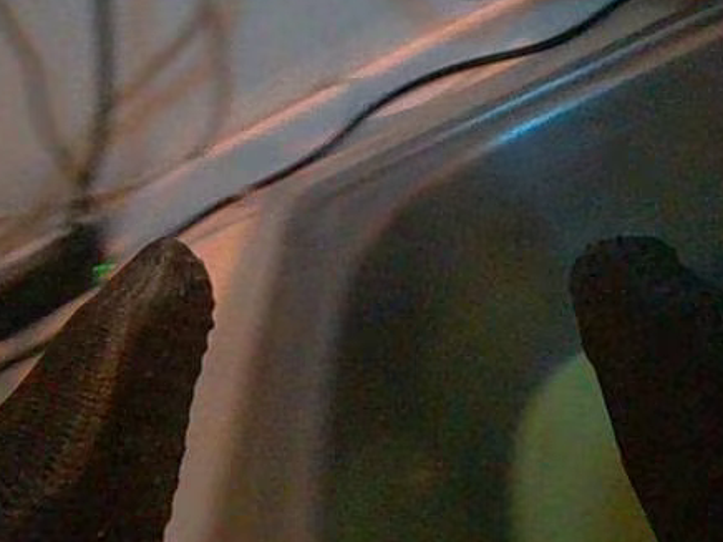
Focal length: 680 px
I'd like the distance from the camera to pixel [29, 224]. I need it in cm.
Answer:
44.7 cm
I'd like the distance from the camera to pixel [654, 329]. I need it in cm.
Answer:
8.3 cm
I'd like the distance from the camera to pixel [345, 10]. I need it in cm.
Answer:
38.6 cm
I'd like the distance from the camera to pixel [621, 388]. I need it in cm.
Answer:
9.1 cm
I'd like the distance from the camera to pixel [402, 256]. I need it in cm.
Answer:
31.7 cm
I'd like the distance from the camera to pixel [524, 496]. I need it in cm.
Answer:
32.8 cm
